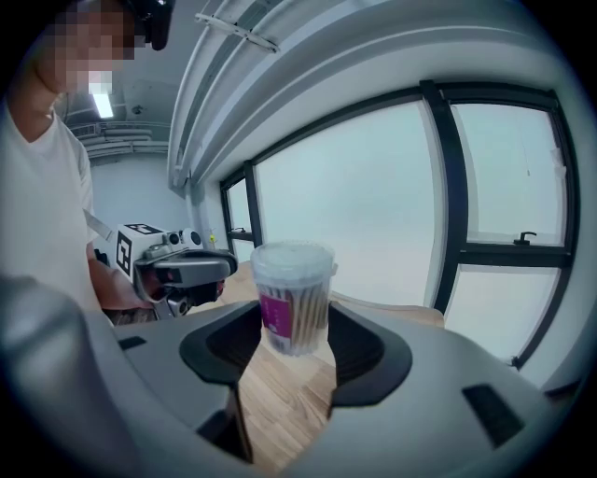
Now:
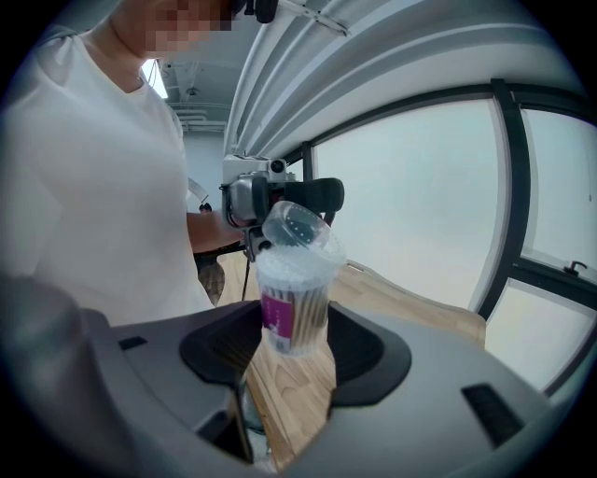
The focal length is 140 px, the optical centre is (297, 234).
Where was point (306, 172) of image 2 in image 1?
[249, 190]
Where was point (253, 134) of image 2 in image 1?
[195, 155]
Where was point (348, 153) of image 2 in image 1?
[287, 168]
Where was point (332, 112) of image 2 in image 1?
[268, 129]
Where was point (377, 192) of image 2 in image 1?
[317, 203]
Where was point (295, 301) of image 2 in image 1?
moved
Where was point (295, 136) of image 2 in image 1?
[236, 155]
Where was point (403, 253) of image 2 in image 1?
[350, 258]
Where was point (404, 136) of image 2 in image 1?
[337, 147]
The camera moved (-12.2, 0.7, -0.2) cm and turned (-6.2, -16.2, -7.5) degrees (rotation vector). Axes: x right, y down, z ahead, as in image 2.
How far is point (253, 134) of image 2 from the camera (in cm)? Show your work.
In image 1: (195, 155)
Lens distortion: too large to triangulate
Depth: about 147.7 cm
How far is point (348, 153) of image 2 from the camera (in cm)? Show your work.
In image 1: (287, 168)
Lens distortion: too large to triangulate
Depth: about 109.3 cm
